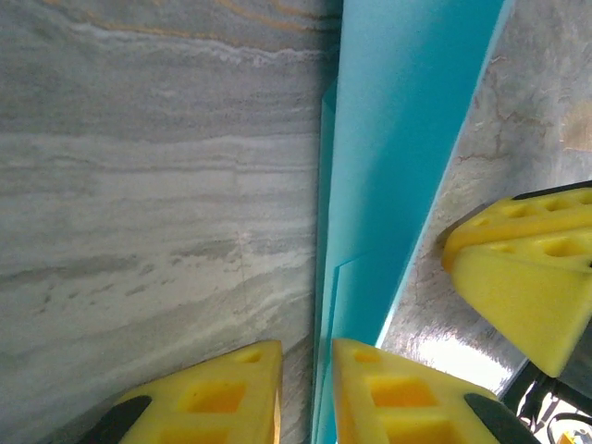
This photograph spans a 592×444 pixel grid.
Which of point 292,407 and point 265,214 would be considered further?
point 292,407

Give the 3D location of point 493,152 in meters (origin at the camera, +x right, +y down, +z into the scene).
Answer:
(0.078, -0.028, 0.145)

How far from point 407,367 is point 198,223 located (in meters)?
0.05

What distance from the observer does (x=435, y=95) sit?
9.6cm

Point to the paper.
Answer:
(398, 139)

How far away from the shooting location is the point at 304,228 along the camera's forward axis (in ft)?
0.29

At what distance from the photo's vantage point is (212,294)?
0.08 metres

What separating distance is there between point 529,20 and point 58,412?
0.598ft

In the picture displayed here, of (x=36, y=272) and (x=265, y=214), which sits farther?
(x=265, y=214)

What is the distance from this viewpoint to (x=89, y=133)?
0.175ft

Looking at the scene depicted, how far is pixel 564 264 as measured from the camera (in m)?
0.10

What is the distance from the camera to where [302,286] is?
0.09m

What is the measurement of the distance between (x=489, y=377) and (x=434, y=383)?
0.687ft

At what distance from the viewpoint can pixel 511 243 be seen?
11.2cm

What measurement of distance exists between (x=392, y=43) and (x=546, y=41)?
111mm

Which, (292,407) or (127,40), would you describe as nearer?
(127,40)

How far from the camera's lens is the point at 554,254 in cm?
10.9

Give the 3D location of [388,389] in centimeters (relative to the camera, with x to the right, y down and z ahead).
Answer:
(1.7, 3.3, 7.2)
